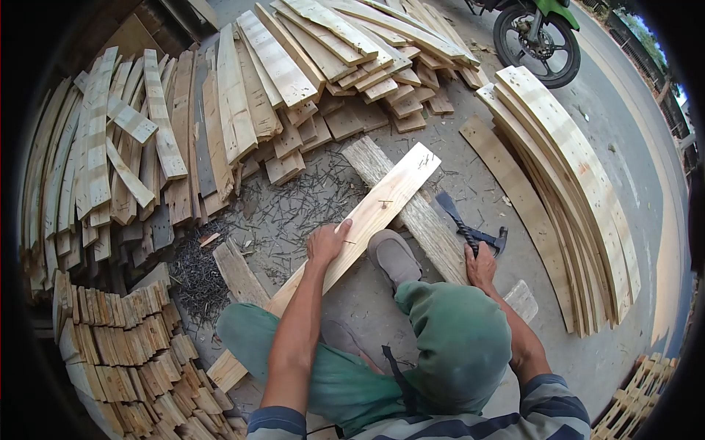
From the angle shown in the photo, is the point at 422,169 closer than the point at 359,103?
Yes

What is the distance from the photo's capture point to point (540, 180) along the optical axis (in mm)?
575

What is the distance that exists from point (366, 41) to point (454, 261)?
27.26 inches

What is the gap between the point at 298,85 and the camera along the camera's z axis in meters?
0.538

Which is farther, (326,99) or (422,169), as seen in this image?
(326,99)

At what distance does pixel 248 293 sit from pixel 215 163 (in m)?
0.466

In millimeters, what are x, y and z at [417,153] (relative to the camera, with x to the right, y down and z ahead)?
(155, -190, 601)

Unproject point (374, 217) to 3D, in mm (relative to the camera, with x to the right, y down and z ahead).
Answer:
(31, -8, 571)

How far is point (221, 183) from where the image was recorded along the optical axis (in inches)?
25.10

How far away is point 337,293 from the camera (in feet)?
2.127

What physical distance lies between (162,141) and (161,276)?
49.7 cm

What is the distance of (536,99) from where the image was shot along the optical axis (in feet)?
1.548

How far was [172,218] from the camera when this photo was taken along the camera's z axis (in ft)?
1.834

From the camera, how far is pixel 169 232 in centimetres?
59.5

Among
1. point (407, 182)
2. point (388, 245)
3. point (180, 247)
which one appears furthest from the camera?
point (180, 247)

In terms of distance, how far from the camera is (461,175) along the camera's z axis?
2.345 feet

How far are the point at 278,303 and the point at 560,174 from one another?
0.889 metres

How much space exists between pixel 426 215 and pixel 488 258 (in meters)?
0.203

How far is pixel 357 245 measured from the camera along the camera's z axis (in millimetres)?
559

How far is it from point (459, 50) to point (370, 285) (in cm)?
88.3

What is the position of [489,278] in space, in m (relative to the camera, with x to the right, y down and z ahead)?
(0.334, 0.151, 0.511)

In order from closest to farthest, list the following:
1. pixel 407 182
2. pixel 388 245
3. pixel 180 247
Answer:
1. pixel 388 245
2. pixel 407 182
3. pixel 180 247

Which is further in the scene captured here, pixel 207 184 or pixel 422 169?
pixel 207 184
